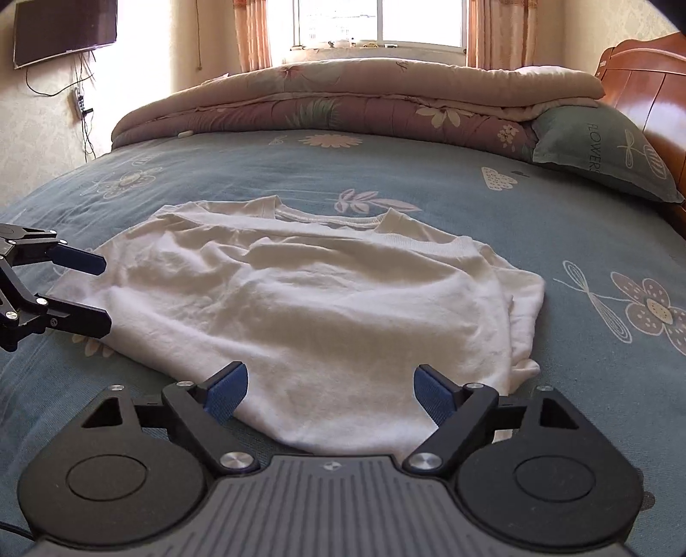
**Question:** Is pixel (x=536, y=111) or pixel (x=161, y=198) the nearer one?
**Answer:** Pixel (x=161, y=198)

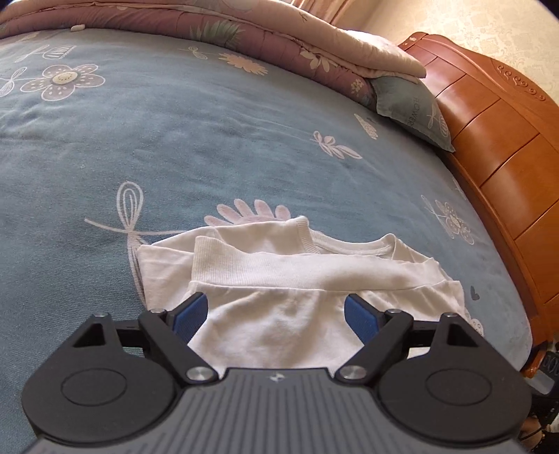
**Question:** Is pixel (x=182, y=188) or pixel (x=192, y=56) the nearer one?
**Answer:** Pixel (x=182, y=188)

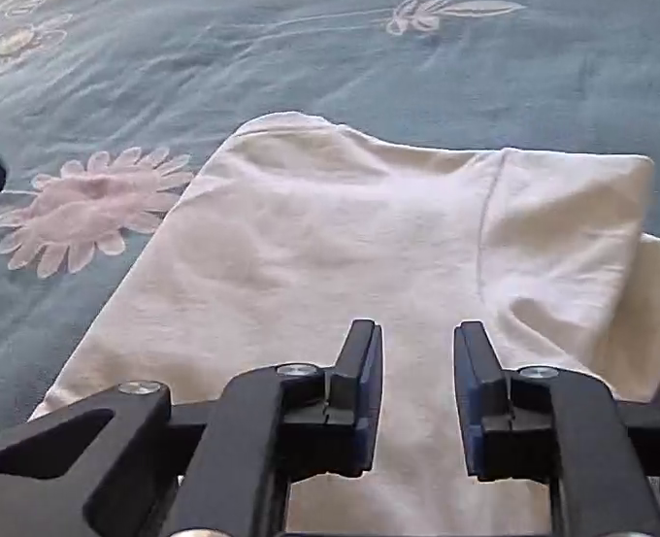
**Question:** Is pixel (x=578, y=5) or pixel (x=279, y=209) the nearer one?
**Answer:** Pixel (x=279, y=209)

